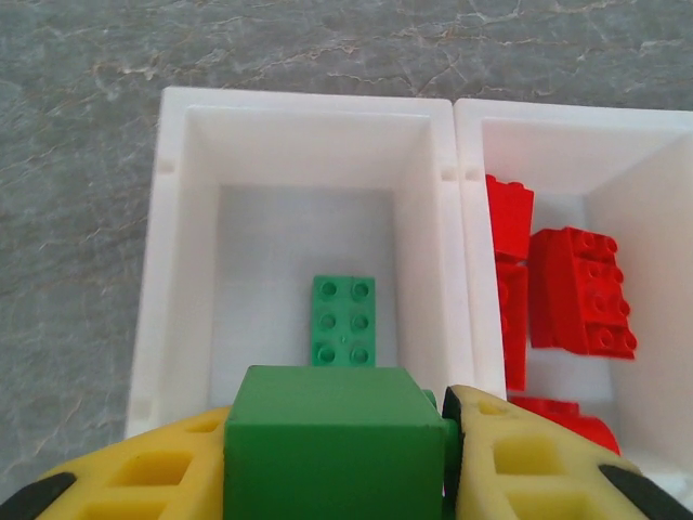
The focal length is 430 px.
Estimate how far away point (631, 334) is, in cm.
19.7
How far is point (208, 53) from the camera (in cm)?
26.5
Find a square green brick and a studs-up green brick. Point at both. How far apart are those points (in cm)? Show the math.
Square green brick: pixel (336, 443), depth ≈ 6.4 cm
Studs-up green brick: pixel (342, 322), depth ≈ 21.1 cm
Gap across the image ≈ 0.3 cm
Depth gap = 21.1 - 6.4 = 14.7 cm
Straight-line distance = sqrt(gap across the image^2 + depth gap^2) = sqrt(0.3^2 + 14.7^2) = 14.7 cm
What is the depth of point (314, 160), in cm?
21.4
